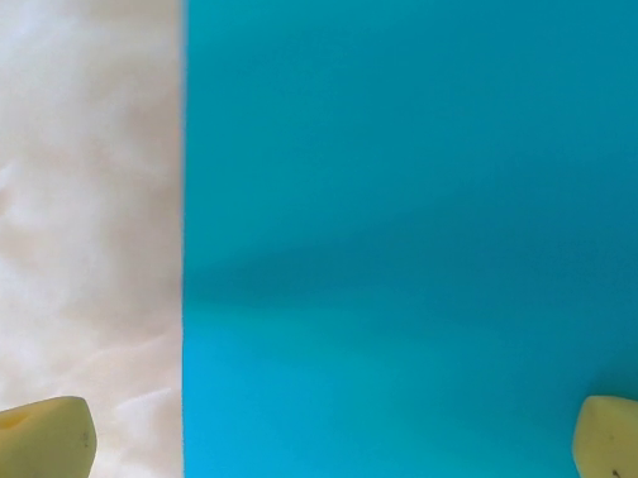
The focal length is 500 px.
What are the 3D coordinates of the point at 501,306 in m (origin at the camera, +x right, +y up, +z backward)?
(0.034, -0.013, -0.092)

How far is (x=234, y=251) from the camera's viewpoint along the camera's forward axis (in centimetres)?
10.8

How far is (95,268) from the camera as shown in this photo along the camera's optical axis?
0.397 feet

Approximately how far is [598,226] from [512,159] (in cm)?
1.9

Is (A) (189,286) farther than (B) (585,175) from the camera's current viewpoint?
Yes

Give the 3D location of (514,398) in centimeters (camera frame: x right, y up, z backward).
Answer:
(3.8, -3.1, -9.4)

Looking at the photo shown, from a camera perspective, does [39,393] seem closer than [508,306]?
No

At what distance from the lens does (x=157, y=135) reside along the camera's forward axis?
0.11 meters

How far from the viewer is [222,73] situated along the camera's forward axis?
0.334 feet

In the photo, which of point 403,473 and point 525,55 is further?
point 403,473

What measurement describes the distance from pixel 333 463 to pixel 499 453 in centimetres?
3.5

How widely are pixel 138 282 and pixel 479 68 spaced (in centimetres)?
8.7

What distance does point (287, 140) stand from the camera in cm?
10.0

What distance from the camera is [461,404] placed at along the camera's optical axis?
98 millimetres

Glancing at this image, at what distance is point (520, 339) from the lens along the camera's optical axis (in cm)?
9.2

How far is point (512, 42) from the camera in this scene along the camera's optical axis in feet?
0.28

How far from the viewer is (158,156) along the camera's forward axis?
11.0cm

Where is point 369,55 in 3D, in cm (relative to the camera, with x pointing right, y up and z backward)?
(0.9, 3.4, -9.2)

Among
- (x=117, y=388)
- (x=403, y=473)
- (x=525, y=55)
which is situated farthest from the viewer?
(x=117, y=388)

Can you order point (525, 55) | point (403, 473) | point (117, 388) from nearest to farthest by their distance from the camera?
1. point (525, 55)
2. point (403, 473)
3. point (117, 388)

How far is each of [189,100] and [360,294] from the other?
54mm

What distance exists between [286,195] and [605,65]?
6.2 centimetres

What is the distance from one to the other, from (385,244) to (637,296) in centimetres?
4.5
